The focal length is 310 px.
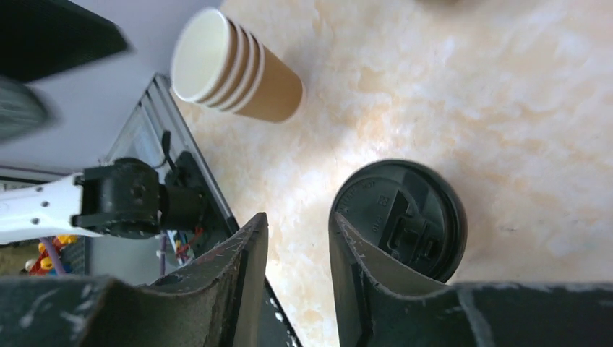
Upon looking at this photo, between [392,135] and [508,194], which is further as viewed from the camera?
[392,135]

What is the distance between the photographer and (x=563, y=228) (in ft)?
0.72

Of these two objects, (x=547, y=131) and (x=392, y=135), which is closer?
(x=547, y=131)

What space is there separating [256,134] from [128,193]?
0.17 meters

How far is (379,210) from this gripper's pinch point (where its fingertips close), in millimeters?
69

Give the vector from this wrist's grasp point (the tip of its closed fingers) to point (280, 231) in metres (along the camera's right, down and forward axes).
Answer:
(-0.027, 0.046, 0.222)

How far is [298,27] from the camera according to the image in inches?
15.79

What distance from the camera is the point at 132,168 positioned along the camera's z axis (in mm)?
350

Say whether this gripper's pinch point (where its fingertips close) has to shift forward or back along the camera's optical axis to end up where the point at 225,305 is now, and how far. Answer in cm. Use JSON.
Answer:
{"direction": "back", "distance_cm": 8.3}

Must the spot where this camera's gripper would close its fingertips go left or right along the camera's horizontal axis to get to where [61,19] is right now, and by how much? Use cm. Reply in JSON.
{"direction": "left", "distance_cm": 10.1}

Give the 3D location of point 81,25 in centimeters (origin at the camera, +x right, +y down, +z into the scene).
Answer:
(-9.8, -6.5, 13.4)

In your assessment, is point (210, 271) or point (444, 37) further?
point (444, 37)

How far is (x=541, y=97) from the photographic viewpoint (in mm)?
239

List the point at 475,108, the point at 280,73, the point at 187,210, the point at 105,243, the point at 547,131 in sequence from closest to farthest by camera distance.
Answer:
the point at 547,131, the point at 475,108, the point at 280,73, the point at 187,210, the point at 105,243

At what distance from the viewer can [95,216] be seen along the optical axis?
324 mm

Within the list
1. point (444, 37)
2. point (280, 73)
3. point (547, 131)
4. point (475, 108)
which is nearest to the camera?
point (547, 131)

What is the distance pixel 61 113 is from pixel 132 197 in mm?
365

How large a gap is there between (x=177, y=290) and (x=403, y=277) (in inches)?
2.03

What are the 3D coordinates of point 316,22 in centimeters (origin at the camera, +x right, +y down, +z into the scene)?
(1.3, -18.9, 38.4)

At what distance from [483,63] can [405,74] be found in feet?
0.22

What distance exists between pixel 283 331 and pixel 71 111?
0.55m

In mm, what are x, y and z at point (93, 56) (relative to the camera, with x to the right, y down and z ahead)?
(-100, -56, 145)

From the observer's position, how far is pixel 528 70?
0.25 metres

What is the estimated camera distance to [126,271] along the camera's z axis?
0.54 metres

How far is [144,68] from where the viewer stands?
58.5 cm

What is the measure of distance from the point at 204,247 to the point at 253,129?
17.7 centimetres

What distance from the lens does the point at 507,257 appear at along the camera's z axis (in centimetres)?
23.7
